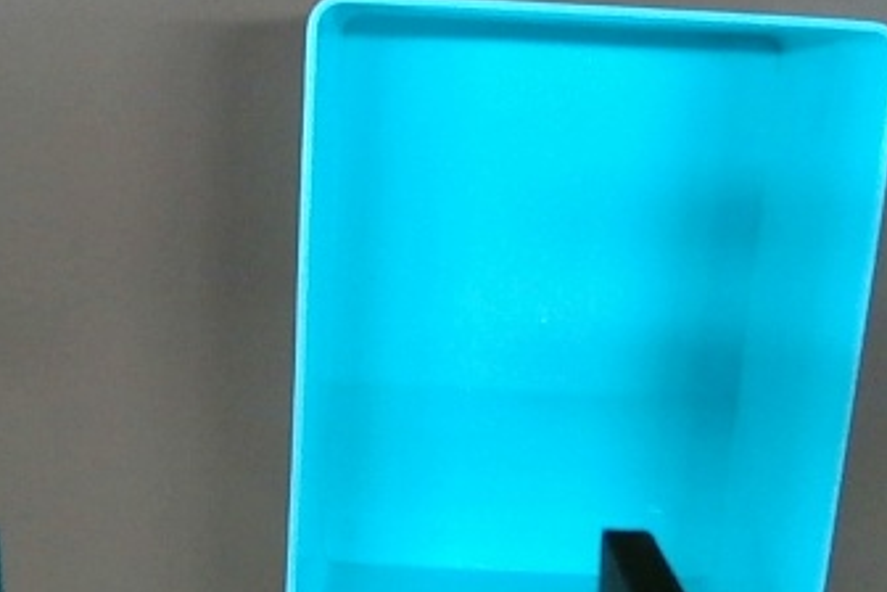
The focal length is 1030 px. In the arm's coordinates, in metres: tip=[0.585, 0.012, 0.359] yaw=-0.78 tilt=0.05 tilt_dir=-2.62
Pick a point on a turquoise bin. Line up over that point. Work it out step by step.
Turquoise bin: at (590, 225)
Going straight down, the gripper lands at: (356, 184)
Gap right in the image ≈ 0.117 m
Gap up in the image ≈ -0.023 m
Image right, in the arm's axes = (cos(yaw), sin(yaw)) = (cos(-0.78), sin(-0.78)) = (0.711, -0.703)
Image up, in the arm's axes = (-sin(yaw), cos(yaw)) = (0.703, 0.711)
Move = gap right * image right + gap up * image up = 0.117 * (0.711, -0.703) + (-0.023) * (0.703, 0.711) = (0.067, -0.099) m
New position = tip + move = (0.585, 0.012) + (0.067, -0.099) = (0.652, -0.087) m
Length of the move = sqrt(0.067^2 + (-0.099)^2) = 0.120 m
Already lined up (within 0.02 m)? 0.120 >= 0.02, so no
